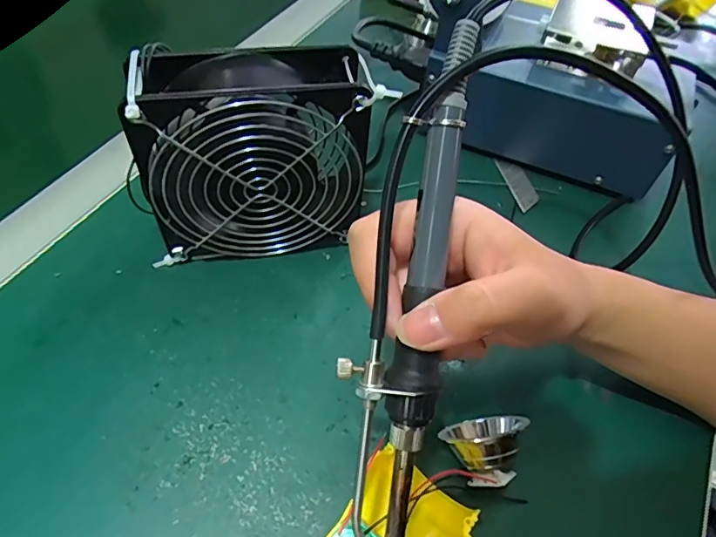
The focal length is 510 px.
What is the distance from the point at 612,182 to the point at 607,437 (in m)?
0.217

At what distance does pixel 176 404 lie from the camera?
0.899ft

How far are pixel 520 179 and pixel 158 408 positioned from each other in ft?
0.964

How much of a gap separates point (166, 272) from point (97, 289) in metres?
0.041

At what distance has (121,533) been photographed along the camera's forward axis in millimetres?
238

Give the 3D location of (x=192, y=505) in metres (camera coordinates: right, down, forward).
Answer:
(-0.080, 0.114, 0.247)

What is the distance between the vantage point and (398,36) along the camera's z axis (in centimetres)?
48.5

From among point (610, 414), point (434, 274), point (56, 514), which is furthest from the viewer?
point (610, 414)

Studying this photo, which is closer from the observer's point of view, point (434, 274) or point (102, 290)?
point (434, 274)

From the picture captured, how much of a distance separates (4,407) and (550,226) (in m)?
0.357

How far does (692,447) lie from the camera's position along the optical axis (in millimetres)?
281

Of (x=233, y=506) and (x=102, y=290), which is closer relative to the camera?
(x=233, y=506)

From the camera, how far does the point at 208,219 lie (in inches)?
11.64

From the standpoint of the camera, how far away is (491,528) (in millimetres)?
250

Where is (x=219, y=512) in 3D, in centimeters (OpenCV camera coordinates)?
(-6.6, 11.7, 24.6)

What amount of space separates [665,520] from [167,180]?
306mm

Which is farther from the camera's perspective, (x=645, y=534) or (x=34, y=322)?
(x=34, y=322)

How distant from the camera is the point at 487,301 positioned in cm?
17.5

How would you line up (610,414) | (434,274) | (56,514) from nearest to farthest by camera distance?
(434,274) < (56,514) < (610,414)

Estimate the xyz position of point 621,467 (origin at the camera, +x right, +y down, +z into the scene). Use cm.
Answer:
(13.9, 10.5, 26.9)

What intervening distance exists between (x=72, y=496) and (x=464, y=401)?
0.667ft

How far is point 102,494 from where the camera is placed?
0.810 feet

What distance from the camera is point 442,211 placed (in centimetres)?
19.2
